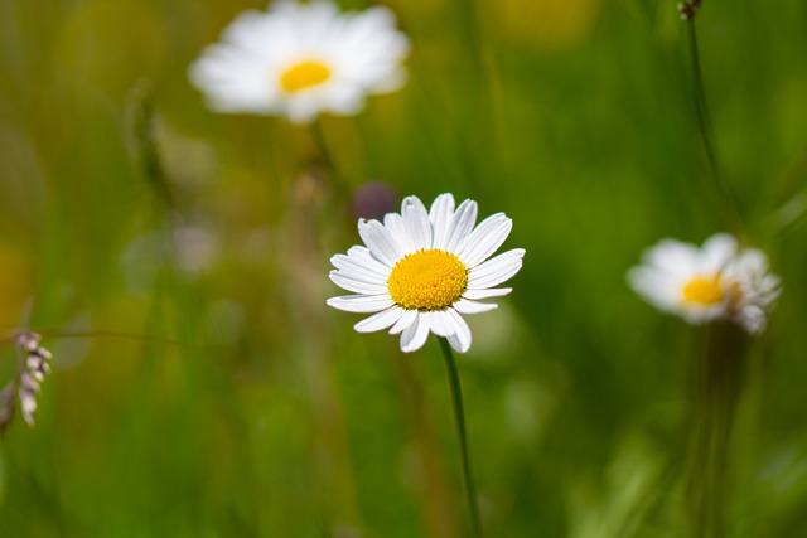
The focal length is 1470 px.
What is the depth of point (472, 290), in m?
0.314
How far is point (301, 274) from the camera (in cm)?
47.0
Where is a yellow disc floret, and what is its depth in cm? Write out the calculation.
Position in the image: (428, 280)
Opposite edges: (388, 286), (467, 272)
Size in pixels = √((467 − 388)² + (286 − 272)²) = 80 px
Real size ≈ 1.7 cm
Distance from the camera = focal length × real size / size in pixels = 1470 × 1.7 / 80 = 31.2 cm
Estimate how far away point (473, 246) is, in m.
0.320
